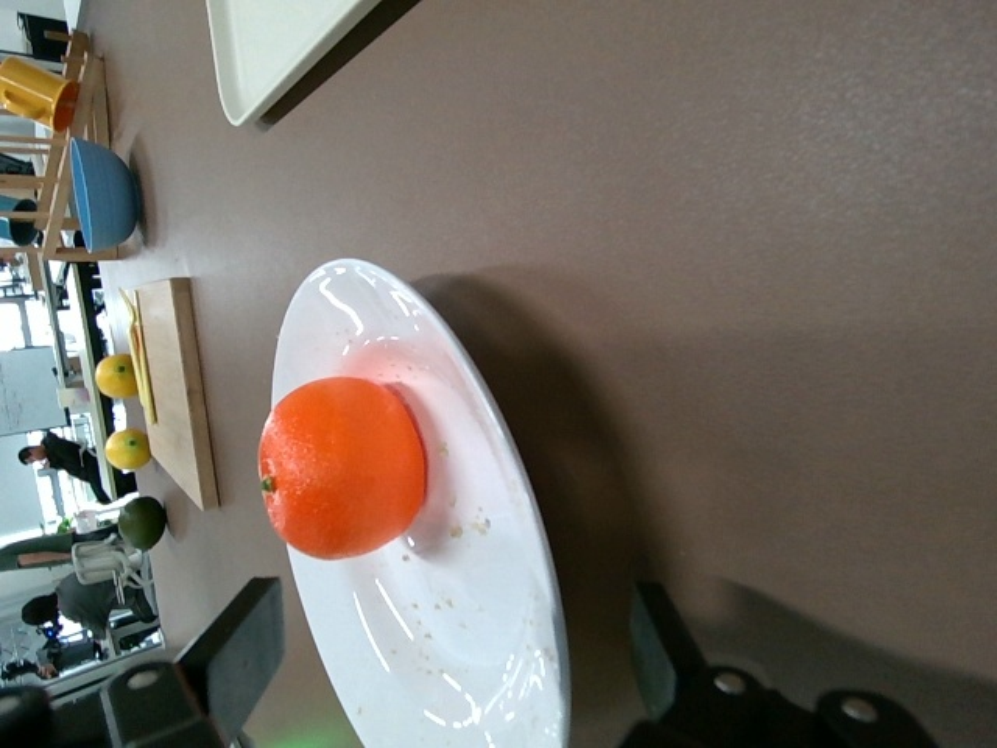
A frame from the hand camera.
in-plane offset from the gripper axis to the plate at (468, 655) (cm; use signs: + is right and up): -0.2, -6.0
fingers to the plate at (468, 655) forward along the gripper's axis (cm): 7.0
